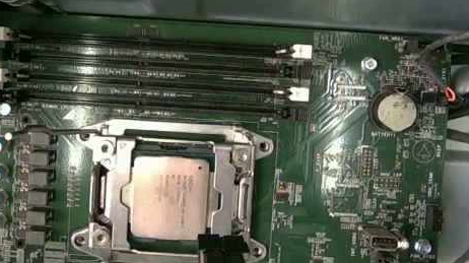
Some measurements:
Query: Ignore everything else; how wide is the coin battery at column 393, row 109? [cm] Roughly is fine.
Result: About 2 cm across.
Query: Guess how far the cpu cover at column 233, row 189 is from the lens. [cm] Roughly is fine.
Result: Its depth is about 20 cm.
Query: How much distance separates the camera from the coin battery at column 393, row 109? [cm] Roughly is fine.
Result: 20 cm or so.
